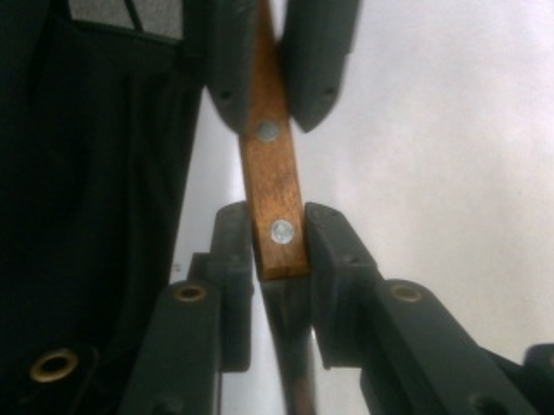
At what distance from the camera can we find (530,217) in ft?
0.559

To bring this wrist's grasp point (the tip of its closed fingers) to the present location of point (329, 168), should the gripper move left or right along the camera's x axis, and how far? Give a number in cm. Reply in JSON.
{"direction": "right", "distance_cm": 2.3}

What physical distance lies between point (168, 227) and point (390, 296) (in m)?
0.099

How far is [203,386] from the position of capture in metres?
0.049

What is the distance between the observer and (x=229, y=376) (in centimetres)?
13.0

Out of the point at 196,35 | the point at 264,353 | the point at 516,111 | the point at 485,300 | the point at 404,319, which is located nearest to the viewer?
the point at 404,319

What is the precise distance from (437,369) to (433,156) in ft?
0.444

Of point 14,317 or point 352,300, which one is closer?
point 352,300

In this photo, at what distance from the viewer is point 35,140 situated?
0.165 metres

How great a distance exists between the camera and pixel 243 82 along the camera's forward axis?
0.275ft

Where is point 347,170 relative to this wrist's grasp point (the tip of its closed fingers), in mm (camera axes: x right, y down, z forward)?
(31, -25, 51)

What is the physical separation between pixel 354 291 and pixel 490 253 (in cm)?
11.2

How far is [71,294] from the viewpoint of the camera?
15.5cm

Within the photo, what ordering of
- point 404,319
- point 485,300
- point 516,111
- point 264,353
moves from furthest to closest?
point 516,111
point 485,300
point 264,353
point 404,319

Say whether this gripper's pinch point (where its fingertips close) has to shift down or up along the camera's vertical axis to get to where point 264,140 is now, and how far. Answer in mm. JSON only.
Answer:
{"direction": "up", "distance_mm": 24}

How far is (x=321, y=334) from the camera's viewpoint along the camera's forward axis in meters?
0.083

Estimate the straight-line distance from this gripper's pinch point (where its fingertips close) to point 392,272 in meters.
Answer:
0.063

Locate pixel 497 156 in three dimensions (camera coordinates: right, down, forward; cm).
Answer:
(9.9, -2.3, 17.8)

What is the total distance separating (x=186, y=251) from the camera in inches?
5.55

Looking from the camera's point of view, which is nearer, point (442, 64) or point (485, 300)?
point (485, 300)

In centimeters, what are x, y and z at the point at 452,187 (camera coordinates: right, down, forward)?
(7.5, -0.9, 16.9)

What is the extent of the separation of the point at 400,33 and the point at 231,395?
182 millimetres

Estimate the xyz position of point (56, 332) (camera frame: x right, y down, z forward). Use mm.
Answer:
(-93, 53, 149)

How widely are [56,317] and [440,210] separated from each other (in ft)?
0.554

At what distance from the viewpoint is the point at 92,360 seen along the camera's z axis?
2.25 inches

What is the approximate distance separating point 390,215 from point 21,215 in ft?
0.519

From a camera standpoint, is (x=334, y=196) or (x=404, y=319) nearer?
(x=404, y=319)
